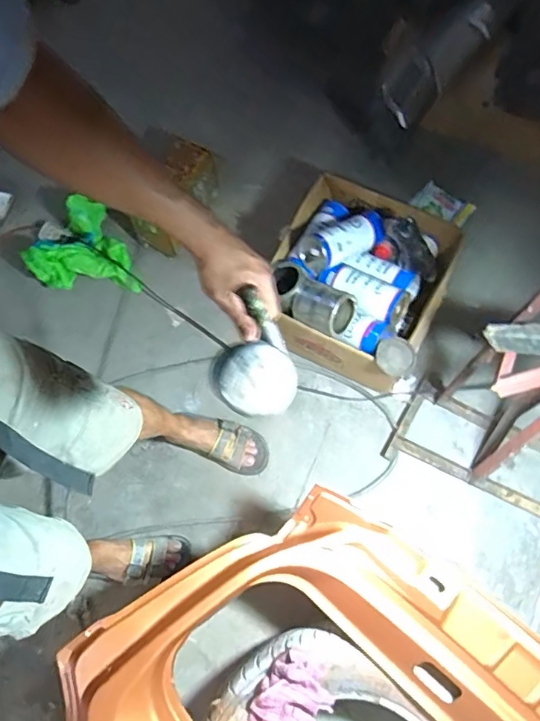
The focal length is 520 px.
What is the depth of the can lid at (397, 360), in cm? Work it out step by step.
Endpoints: (376, 348), (414, 365)
Actual size ≈ 9.1 cm
Size in the image = √((414 − 376)² + (365 − 348)²) = 42 px
Depth = focal length × actual size / size in the image = 520 × 9.1 / 42 = 112.7 cm
